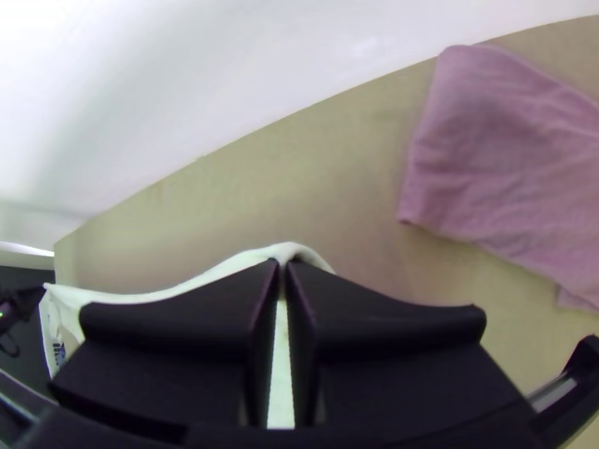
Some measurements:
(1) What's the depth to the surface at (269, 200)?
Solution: roughly 26.2 centimetres
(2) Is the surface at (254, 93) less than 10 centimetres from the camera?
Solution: no
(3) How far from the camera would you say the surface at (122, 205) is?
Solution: roughly 39.2 centimetres
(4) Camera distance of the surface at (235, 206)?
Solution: roughly 28.0 centimetres
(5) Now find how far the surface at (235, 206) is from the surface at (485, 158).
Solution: roughly 22.5 centimetres
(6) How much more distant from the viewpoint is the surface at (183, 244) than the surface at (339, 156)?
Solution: roughly 8.0 centimetres
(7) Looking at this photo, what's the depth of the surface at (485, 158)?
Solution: roughly 15.4 centimetres
